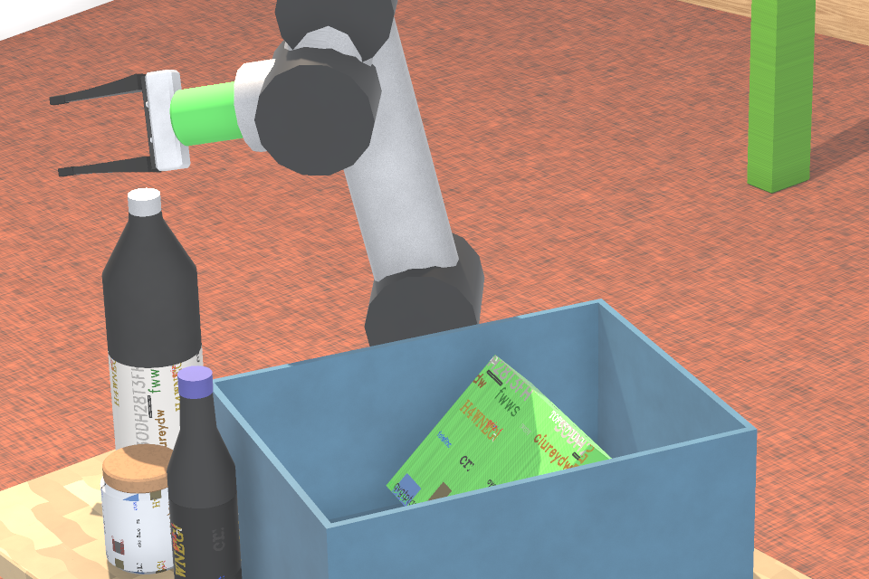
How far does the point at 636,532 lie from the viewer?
7.919 feet

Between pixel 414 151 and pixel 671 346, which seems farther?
pixel 671 346

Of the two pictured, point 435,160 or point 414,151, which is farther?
point 435,160

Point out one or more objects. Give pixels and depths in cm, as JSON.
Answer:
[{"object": "bottle", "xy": [202, 488], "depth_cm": 242.5}]

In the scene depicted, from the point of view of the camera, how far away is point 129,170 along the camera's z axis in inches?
105.16

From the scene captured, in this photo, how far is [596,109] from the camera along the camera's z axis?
17.801ft

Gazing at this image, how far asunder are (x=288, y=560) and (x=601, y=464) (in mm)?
280

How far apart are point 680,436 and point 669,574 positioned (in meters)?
0.159

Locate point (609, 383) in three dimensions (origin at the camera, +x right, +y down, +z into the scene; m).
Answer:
(0.167, 0.089, 2.678)

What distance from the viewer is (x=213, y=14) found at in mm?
5986

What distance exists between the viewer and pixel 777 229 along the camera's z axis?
4876 mm

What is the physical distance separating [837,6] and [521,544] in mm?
3540

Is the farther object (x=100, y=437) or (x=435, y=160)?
(x=435, y=160)

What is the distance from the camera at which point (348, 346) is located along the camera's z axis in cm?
449.1

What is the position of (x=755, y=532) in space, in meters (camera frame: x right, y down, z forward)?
(0.448, 0.339, 3.916)

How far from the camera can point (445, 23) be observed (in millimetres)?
5904

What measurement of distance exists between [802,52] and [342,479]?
2.508 meters

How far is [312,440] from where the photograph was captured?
2596 millimetres
